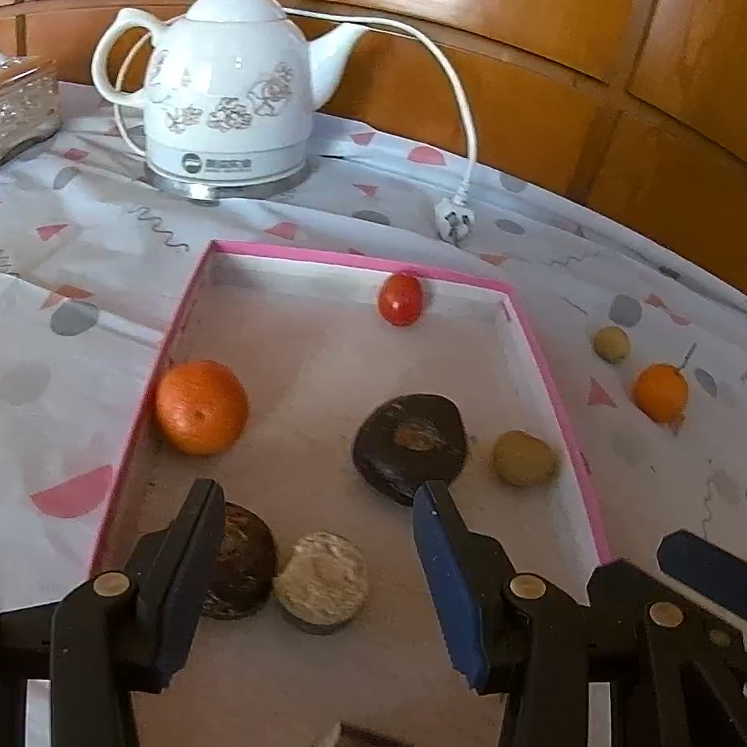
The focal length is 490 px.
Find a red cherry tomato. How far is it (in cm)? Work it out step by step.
Position in the image: (401, 298)
Opposite edges: (401, 272), (401, 327)
Size in the image = 327 - 272 = 55 px
Real size ≈ 3.1 cm
Distance = focal length · real size / size in the image = 490 · 3.1 / 55 = 27.6 cm
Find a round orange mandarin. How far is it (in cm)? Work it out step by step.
Position in the image: (200, 406)
Opposite edges: (152, 416), (248, 401)
Size in the image = √((248 - 152)² + (416 - 401)²) = 97 px
Real size ≈ 3.9 cm
Distance = focal length · real size / size in the image = 490 · 3.9 / 97 = 19.7 cm
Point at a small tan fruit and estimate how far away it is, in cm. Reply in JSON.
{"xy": [524, 458], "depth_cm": 19.9}
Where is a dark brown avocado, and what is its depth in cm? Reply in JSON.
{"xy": [410, 446], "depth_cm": 19.0}
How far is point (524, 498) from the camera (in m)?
0.21
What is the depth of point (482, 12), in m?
0.36
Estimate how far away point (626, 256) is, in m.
0.43
